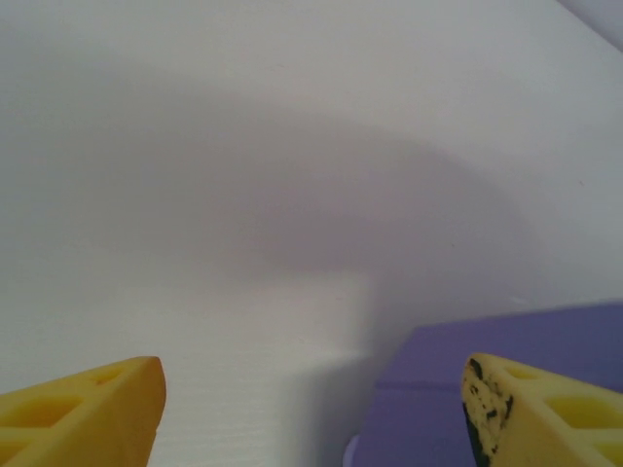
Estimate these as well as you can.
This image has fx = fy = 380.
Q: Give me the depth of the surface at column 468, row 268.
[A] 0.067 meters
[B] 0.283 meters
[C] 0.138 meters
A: B
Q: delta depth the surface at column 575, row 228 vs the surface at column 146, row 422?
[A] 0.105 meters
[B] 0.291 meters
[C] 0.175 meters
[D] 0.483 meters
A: B
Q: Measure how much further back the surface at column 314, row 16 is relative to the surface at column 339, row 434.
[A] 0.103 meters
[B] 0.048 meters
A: B
